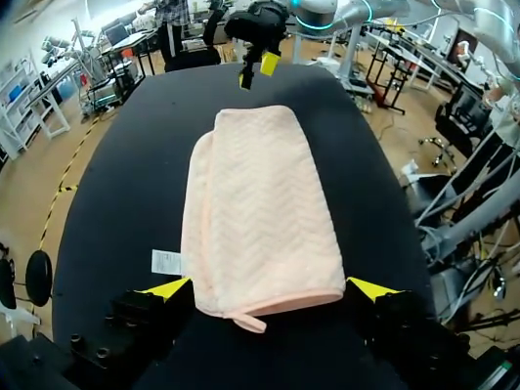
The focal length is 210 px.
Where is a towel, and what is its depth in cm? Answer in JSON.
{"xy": [261, 254], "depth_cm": 23.0}
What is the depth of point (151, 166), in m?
0.34
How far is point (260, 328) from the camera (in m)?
0.20
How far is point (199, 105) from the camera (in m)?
0.45
